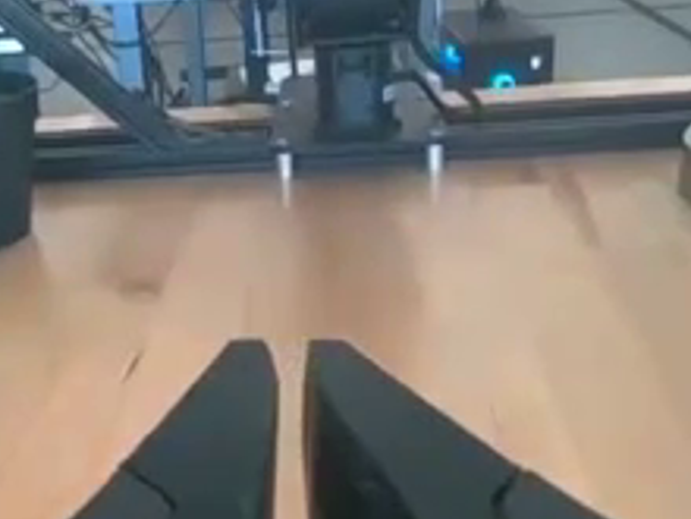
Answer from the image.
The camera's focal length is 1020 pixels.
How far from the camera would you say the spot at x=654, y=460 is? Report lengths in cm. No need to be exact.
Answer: 42 cm.
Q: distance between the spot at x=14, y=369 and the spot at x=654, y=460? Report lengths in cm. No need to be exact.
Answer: 29 cm.
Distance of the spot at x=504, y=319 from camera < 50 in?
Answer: Yes.
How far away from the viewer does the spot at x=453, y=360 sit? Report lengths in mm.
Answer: 493 mm.
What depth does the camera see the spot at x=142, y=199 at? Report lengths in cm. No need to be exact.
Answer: 71 cm.
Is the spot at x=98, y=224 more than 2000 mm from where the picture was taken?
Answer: No.
